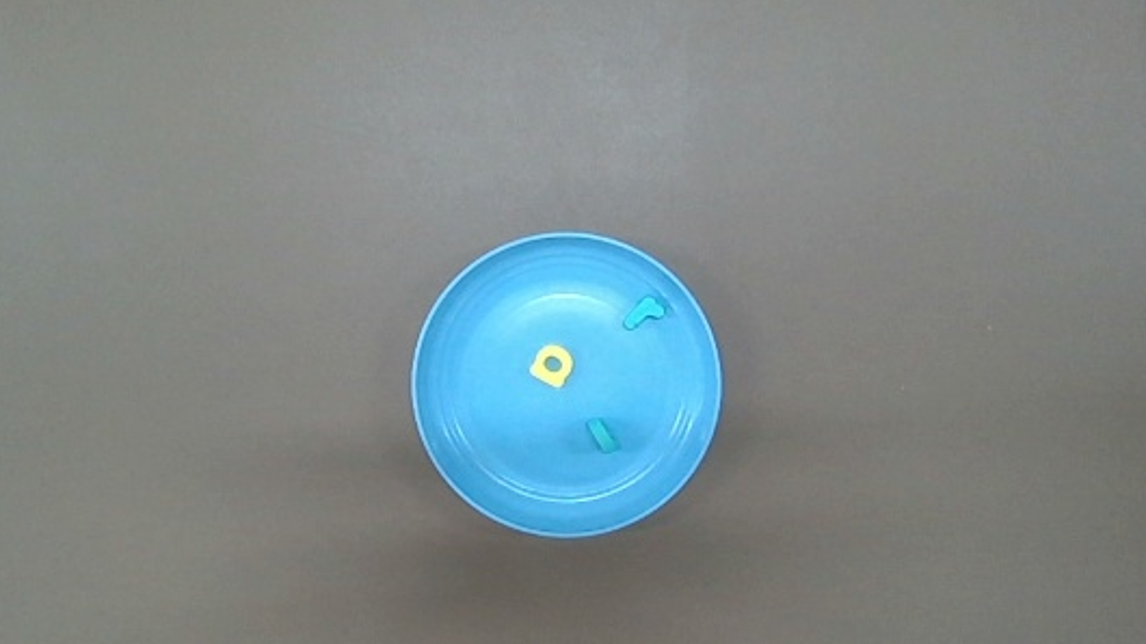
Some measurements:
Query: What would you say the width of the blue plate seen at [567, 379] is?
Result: ~19.6 cm.
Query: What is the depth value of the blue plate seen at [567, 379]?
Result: ~55.2 cm.
